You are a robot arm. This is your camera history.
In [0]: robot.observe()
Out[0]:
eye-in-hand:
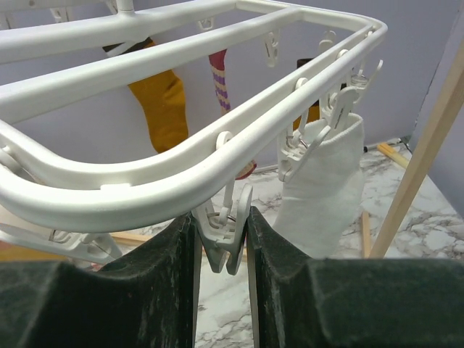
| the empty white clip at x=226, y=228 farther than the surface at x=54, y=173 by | 3.5 cm |
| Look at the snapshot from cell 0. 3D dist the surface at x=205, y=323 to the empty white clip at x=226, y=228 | 48.8 cm |
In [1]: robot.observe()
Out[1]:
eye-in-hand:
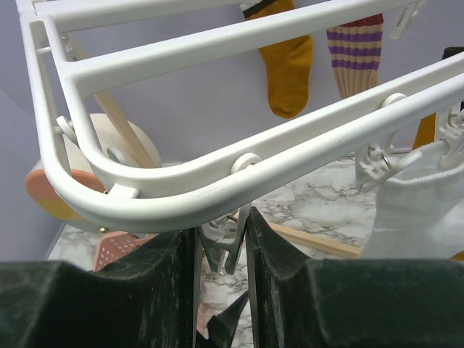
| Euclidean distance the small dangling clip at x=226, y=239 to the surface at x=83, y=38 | 61.2 cm |
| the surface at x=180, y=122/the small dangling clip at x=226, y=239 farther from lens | The surface at x=180, y=122 |
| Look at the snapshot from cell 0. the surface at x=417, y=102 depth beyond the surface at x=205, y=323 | 16.4 cm |
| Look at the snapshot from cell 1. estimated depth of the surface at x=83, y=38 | 56.1 cm |
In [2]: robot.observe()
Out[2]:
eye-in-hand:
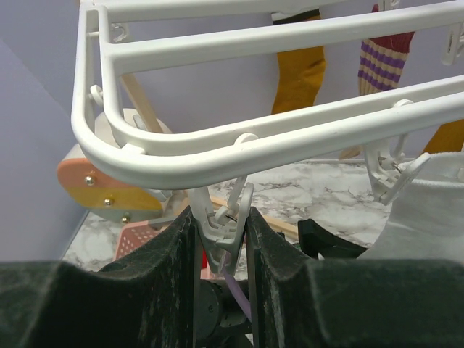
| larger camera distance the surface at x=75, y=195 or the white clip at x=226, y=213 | The surface at x=75, y=195 |
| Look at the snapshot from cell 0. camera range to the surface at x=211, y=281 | 58.6 cm |
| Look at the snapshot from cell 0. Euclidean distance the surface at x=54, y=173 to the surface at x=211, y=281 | 54.7 cm |
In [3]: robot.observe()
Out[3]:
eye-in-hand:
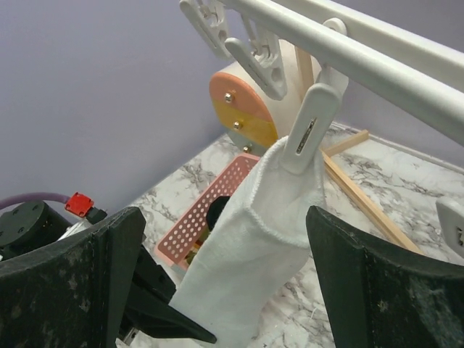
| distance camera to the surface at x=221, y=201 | 57.3 cm |
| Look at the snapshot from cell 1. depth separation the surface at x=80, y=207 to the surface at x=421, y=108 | 3.9 cm |
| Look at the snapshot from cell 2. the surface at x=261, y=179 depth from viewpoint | 75.4 cm |
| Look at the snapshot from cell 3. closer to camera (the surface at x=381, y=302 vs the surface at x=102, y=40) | The surface at x=381, y=302 |
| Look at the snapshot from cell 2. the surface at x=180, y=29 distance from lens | 55.1 cm |
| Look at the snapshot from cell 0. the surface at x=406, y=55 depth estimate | 59.9 cm |
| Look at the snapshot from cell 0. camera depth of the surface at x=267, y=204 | 69.3 cm |
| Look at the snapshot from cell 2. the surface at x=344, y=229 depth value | 61.1 cm |
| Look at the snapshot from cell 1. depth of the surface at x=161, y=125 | 72.5 cm |
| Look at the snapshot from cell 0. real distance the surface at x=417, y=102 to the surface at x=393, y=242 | 36.3 cm |
